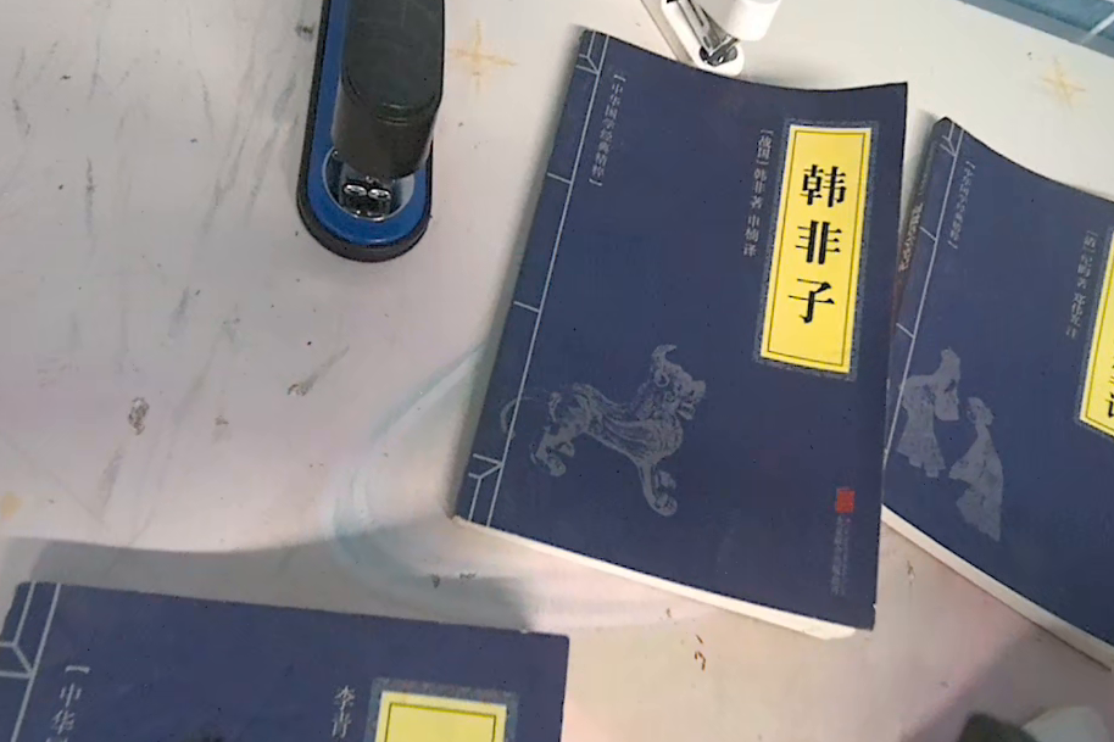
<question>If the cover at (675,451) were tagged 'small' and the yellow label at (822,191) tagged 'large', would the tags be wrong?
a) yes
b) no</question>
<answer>a</answer>
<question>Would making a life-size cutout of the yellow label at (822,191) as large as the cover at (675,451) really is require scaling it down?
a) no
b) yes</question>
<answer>a</answer>
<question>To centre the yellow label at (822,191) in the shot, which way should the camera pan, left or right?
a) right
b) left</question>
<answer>a</answer>
